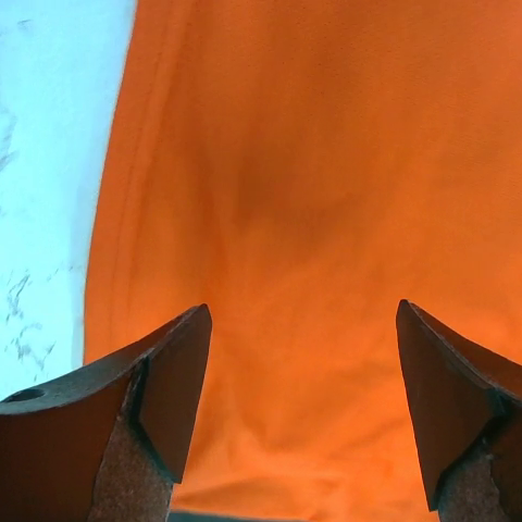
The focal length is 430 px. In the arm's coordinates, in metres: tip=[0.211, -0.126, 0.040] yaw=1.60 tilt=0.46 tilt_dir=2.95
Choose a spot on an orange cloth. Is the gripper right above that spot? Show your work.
Orange cloth: at (323, 162)
Going straight down, the gripper lands at: (293, 273)
Offset right in the picture ≈ 0.012 m
Offset up in the picture ≈ 0.047 m
Picture right, in the arm's axes = (cos(yaw), sin(yaw)) = (cos(1.60), sin(1.60)) = (-0.029, 1.000)
Picture up, in the arm's axes = (-sin(yaw), cos(yaw)) = (-1.000, -0.029)
Move = offset right * picture right + offset up * picture up = 0.012 * (-0.029, 1.000) + 0.047 * (-1.000, -0.029) = (-0.047, 0.011) m
New position = tip + move = (0.211, -0.126) + (-0.047, 0.011) = (0.164, -0.115) m
Length of the move = sqrt((-0.047)^2 + 0.011^2) = 0.048 m
Lined up (within 0.02 m)? 0.048 >= 0.02, so no
